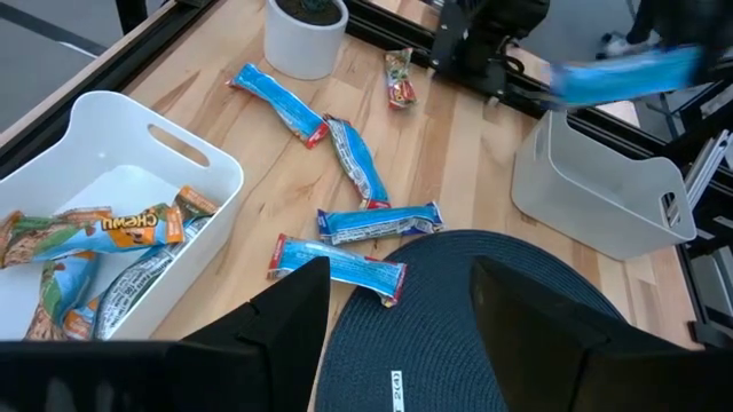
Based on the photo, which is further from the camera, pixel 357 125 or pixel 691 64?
pixel 357 125

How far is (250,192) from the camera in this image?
366 mm

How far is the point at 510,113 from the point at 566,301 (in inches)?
21.97

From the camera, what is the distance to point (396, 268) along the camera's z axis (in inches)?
13.46

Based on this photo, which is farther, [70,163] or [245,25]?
[245,25]

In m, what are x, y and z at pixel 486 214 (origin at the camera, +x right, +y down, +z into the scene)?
(0.141, 0.006, 0.448)

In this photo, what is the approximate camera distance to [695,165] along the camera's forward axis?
54.9cm

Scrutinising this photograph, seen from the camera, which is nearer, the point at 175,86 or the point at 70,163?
the point at 70,163

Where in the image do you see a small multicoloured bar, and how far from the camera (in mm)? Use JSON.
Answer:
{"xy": [399, 78], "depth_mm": 501}

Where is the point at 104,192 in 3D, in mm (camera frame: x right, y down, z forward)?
(-227, -15, 316)

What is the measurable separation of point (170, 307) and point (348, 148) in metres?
0.23

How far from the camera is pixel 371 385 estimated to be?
1.001 ft

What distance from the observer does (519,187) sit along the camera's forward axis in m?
0.47

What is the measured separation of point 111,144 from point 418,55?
1.396 ft

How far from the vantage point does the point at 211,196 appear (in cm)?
32.5

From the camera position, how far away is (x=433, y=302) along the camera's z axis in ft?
1.19

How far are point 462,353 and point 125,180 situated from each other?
343 millimetres

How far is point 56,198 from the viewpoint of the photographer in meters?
0.29
